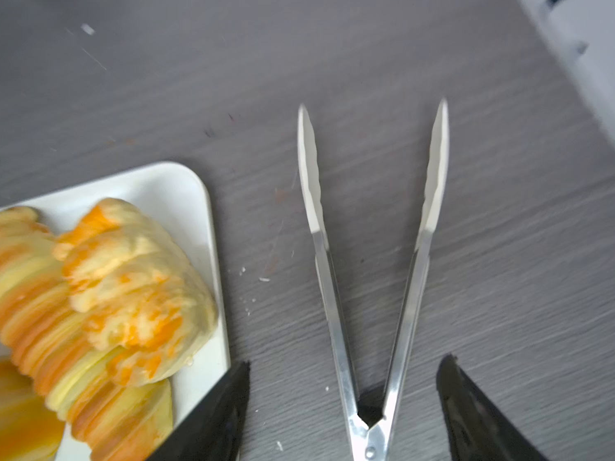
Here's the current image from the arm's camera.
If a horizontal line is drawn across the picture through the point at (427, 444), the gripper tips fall above it.
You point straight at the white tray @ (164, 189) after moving 0.140 m left and 0.008 m up.
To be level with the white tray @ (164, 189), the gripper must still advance 0.144 m.
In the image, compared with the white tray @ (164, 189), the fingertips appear lower.
